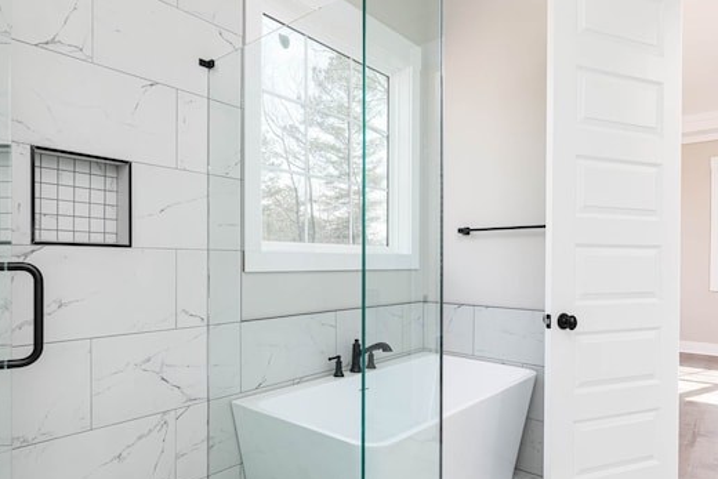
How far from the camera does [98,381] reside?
4.61ft

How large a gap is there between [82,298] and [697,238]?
6.75 m

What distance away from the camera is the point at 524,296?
2.50 m

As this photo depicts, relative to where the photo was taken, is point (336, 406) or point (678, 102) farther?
point (678, 102)

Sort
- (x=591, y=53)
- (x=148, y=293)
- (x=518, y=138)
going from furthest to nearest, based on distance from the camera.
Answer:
(x=518, y=138) → (x=591, y=53) → (x=148, y=293)

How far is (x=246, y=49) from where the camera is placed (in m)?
1.72

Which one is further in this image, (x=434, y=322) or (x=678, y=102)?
(x=678, y=102)

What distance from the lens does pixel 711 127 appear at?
18.2 ft

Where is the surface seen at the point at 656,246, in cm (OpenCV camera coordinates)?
(127, 3, 199)

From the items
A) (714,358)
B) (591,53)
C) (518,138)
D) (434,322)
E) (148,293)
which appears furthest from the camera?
(714,358)

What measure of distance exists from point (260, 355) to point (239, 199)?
0.60m

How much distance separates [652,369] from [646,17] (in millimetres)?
1498

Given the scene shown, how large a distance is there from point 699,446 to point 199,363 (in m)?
3.01

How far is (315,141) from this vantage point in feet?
5.04

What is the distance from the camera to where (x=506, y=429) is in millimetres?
2127

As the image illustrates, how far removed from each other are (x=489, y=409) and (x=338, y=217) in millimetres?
1160

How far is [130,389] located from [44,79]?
1008mm

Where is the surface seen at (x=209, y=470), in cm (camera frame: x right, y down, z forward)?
(-58, 89, 169)

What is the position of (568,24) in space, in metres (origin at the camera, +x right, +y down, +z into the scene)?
(0.84, -0.86, 1.90)

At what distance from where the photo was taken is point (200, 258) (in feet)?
5.66

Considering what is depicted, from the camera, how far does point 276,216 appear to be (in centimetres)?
166

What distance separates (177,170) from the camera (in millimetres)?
1662

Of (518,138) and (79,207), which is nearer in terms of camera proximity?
(79,207)
